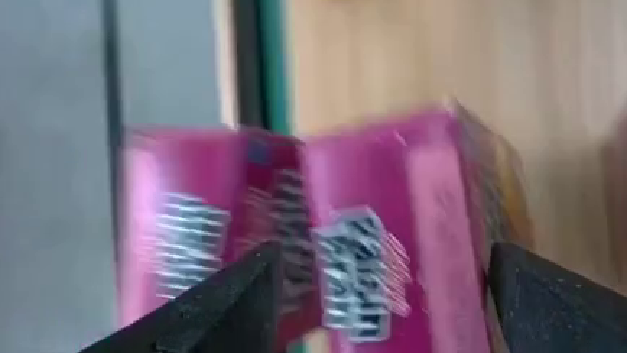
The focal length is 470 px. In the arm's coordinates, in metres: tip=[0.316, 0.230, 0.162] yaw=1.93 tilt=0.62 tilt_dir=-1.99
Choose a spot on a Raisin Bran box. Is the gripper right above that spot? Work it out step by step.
Raisin Bran box: pixel (413, 180)
Spot straight below the gripper: (388, 261)
Gap right in the image ≈ 0.008 m
Gap up in the image ≈ 0.018 m
Image right, in the arm's axes = (cos(yaw), sin(yaw)) = (cos(1.93), sin(1.93)) = (-0.352, 0.936)
Image up, in the arm's axes = (-sin(yaw), cos(yaw)) = (-0.936, -0.352)
Move = gap right × image right + gap up × image up = 0.008 × (-0.352, 0.936) + 0.018 × (-0.936, -0.352) = (-0.020, 0.001) m
New position = tip + move = (0.316, 0.230) + (-0.020, 0.001) = (0.296, 0.231) m
Length of the move = √((-0.020)² + 0.001²) = 0.02002 m
Lined up (within 0.02 m)? 0.02002 ≥ 0.02, so no
